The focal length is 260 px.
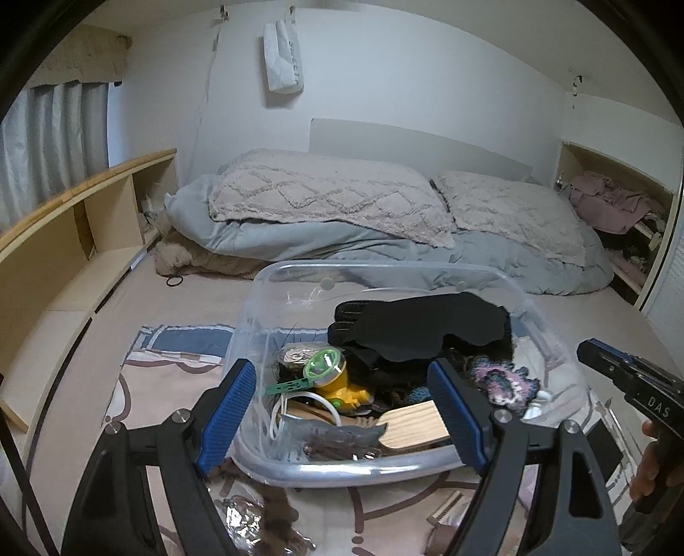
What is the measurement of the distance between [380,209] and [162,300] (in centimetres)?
60.4

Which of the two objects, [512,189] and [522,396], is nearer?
[522,396]

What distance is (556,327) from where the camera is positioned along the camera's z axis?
581 mm

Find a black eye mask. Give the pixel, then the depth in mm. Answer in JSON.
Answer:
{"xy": [428, 327], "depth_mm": 306}

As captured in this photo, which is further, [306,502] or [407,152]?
[407,152]

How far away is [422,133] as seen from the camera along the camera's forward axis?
3.005 feet

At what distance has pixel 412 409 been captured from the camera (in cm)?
24.9

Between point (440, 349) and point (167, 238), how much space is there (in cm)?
70.6

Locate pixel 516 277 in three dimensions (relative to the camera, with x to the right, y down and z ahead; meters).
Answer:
(0.589, -0.052, 0.733)

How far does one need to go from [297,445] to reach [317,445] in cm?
1.9

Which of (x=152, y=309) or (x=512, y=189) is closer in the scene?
(x=152, y=309)

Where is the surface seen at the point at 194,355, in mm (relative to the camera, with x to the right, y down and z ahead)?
(-256, 110, 406)

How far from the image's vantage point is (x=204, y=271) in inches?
26.07

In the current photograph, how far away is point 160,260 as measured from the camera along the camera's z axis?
59.8 cm

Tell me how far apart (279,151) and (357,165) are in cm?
28.7

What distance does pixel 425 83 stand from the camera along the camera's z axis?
0.79m

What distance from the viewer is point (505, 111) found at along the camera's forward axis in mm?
850

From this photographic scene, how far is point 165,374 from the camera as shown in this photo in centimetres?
36.1
